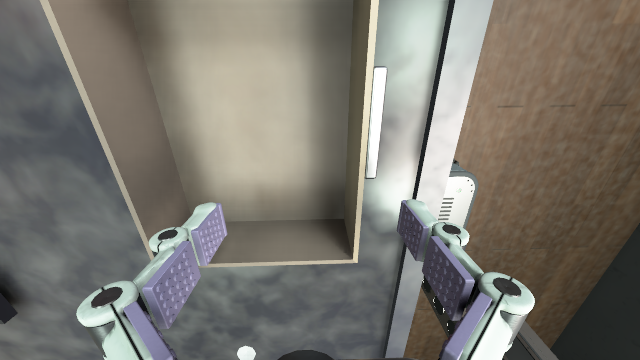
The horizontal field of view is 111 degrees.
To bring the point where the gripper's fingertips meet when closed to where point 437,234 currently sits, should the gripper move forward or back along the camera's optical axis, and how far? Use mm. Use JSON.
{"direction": "back", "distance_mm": 34}

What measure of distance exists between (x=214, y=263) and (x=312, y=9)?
16.3 cm

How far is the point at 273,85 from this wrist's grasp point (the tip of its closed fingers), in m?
0.086

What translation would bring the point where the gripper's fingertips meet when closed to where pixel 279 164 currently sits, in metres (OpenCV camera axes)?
(-0.025, -0.034, 0.027)

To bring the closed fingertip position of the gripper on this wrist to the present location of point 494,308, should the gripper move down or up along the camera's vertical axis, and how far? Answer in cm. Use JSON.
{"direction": "down", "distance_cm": 1.8}

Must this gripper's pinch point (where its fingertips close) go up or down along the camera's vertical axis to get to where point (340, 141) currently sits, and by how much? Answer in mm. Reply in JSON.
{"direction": "up", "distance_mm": 50}

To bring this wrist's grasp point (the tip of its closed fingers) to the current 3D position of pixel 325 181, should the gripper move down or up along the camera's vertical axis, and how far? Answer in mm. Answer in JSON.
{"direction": "up", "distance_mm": 21}

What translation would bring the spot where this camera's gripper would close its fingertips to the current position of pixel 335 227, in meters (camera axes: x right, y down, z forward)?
(0.017, 0.015, 0.038)

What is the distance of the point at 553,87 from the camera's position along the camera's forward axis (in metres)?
1.054

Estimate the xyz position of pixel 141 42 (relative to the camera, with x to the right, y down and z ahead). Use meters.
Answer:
(-0.104, -0.080, 0.131)

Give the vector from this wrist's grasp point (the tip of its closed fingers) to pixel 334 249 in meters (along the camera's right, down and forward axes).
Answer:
(0.015, 0.025, 0.015)

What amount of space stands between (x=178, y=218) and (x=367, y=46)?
165 millimetres

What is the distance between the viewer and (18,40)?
0.500 feet

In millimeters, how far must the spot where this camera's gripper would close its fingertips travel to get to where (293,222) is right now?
49

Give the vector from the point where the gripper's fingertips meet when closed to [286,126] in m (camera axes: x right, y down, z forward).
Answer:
(-0.018, -0.059, 0.015)

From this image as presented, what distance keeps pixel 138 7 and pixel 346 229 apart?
0.612ft

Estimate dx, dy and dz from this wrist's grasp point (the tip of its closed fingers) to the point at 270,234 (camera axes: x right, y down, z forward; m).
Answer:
(-0.033, 0.019, 0.031)

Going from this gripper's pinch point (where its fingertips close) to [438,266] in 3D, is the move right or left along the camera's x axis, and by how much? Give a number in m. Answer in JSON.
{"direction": "right", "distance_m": 0.056}

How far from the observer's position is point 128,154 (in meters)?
0.121

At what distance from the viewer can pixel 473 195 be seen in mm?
1000
